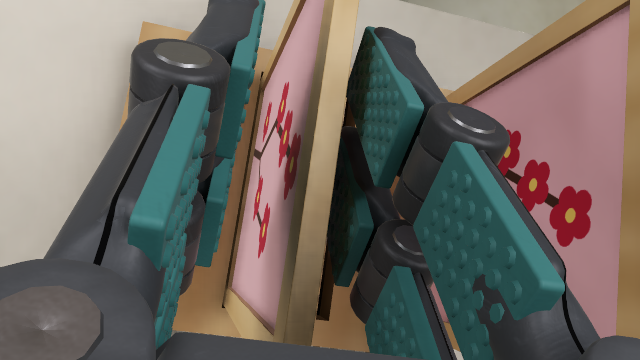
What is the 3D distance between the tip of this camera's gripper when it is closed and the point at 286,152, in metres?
0.031

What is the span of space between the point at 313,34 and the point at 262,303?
8.1cm

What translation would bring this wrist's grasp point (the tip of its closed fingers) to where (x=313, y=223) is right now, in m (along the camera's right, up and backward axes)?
(0.005, -0.022, 0.020)

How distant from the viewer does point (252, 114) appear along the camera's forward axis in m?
0.277

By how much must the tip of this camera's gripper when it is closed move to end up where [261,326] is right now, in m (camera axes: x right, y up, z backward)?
(-0.009, -0.051, -0.005)

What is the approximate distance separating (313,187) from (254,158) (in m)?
0.159

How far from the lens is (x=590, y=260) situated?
0.151 m

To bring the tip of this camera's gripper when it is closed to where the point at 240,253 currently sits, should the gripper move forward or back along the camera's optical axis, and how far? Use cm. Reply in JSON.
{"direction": "forward", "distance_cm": 11.8}

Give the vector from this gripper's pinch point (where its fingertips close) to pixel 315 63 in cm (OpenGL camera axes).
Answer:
(0.5, 1.6, 0.3)

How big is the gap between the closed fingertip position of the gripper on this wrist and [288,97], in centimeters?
5.2

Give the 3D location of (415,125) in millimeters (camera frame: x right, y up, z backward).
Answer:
(18, 11, -98)

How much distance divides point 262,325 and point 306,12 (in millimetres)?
103

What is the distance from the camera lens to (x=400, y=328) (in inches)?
3.70

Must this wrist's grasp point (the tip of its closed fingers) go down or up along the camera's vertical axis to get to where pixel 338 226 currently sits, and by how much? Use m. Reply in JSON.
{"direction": "down", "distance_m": 0.024}

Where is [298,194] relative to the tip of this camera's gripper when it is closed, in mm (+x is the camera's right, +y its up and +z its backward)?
(1, -16, 12)

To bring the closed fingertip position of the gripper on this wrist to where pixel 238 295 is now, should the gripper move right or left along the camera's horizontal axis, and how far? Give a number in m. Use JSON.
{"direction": "left", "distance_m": 0.028}

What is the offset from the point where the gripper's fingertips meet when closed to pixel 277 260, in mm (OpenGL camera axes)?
(-6, -35, -11)

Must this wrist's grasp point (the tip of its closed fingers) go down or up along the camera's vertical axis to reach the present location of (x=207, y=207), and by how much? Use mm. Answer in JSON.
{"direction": "down", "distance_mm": 18}

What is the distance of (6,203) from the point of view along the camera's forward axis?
10.64 inches

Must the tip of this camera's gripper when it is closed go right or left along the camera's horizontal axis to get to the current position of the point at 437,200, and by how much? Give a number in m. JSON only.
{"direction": "right", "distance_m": 0.026}
